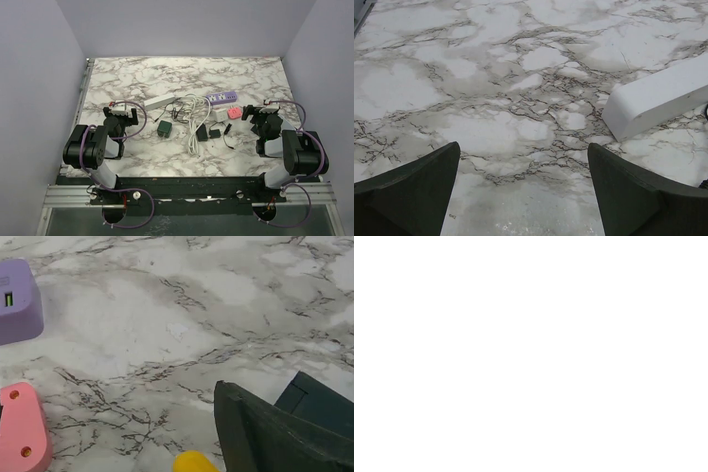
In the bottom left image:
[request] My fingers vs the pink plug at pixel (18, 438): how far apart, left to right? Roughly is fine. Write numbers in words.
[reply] left by five centimetres
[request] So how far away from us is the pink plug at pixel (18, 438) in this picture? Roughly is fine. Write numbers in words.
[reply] twenty centimetres
